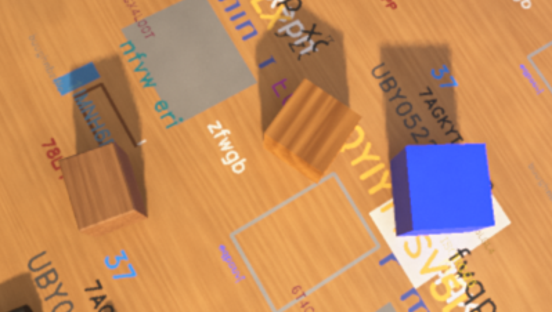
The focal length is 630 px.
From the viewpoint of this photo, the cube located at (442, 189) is 33.0 cm away.
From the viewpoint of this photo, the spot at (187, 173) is 37.5 cm away.
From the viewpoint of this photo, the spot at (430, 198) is 32.9 cm away.
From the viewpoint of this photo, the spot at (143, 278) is 36.4 cm away.
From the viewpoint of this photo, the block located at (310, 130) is 34.2 cm away.
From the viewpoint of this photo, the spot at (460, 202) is 32.9 cm away.
